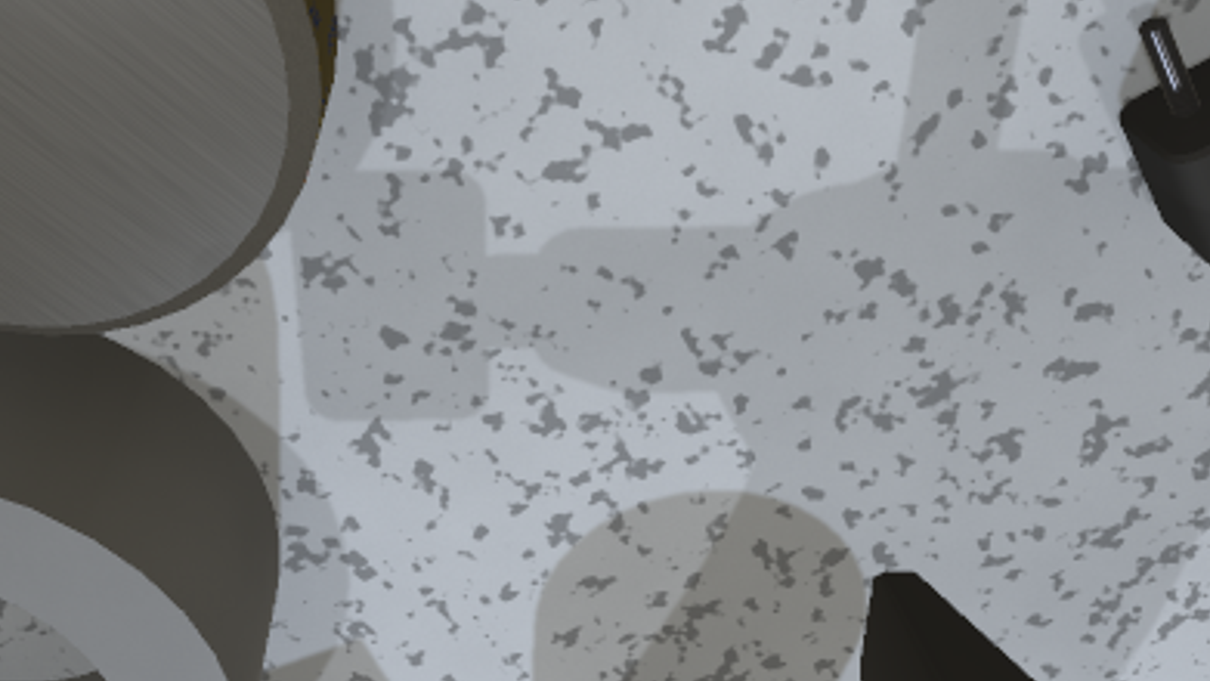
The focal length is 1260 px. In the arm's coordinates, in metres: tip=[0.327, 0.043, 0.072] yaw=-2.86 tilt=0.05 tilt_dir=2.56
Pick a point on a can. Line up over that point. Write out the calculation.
Can: at (32, 35)
Spot straight below the gripper: (436, 181)
Gap right in the picture ≈ -0.053 m
Gap up in the picture ≈ 0.038 m
Picture right, in the arm's axes = (cos(yaw), sin(yaw)) = (cos(-2.86), sin(-2.86)) = (-0.961, -0.278)
Picture up, in the arm's axes = (-sin(yaw), cos(yaw)) = (0.278, -0.961)
Move = gap right * picture right + gap up * picture up = -0.053 * (-0.961, -0.278) + 0.038 * (0.278, -0.961) = (0.061, -0.022) m
Goal = tip + move = (0.327, 0.043) + (0.061, -0.022) = (0.388, 0.021) m
Distance to move = sqrt(0.061^2 + (-0.022)^2) = 0.065 m
Lined up to begin with (within 0.02 m)? 0.065 >= 0.02, so no
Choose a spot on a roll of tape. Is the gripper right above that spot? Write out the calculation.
Roll of tape: at (35, 521)
Spot straight below the gripper: (436, 181)
Gap right in the picture ≈ -0.061 m
Gap up in the picture ≈ -0.034 m
Picture right, in the arm's axes = (cos(yaw), sin(yaw)) = (cos(-2.86), sin(-2.86)) = (-0.961, -0.278)
Picture up, in the arm's axes = (-sin(yaw), cos(yaw)) = (0.278, -0.961)
Move = gap right * picture right + gap up * picture up = -0.061 * (-0.961, -0.278) + (-0.034) * (0.278, -0.961) = (0.049, 0.050) m
Goal = tip + move = (0.327, 0.043) + (0.049, 0.050) = (0.376, 0.093) m
Distance to move = sqrt(0.049^2 + 0.050^2) = 0.070 m
Lined up (within 0.02 m)? 0.070 >= 0.02, so no
